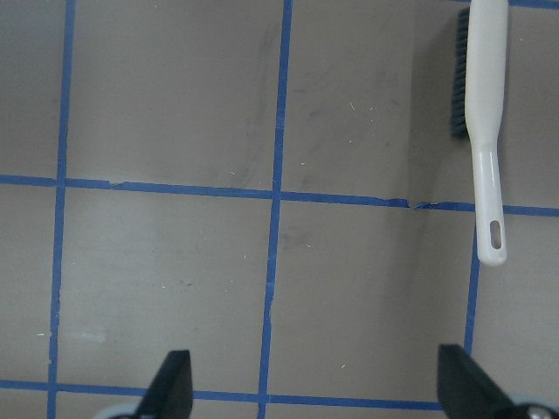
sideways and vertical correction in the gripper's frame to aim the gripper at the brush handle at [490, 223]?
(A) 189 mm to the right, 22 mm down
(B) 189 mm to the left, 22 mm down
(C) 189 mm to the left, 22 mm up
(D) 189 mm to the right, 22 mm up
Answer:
(D)
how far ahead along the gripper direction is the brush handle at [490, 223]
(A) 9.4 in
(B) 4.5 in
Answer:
(A)
